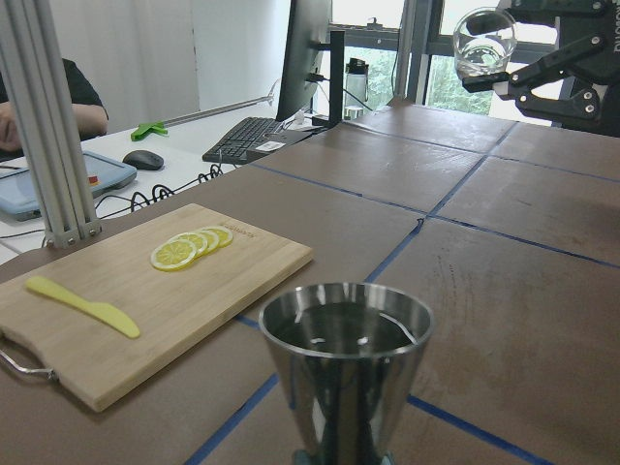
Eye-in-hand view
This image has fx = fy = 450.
**Work out how far the point at <605, 369> is from the camera's viewpoint.**
18.2 inches

**Tell me the depth offset from the point at <135, 336> to the point at <135, 69>.**
80.6 inches

**In terms of depth, which comes first from the camera: the point at <293, 438> or the point at <119, 77>?**
the point at <293, 438>

**Is the point at <556, 403> more than 30 inches from where the picture was taken?**
nope

**What's the z-distance of the point at <330, 72> from the camera?**
50.2 inches

**Could you work out the distance between the point at <135, 69> and the point at <119, 77>?**
6.8 inches

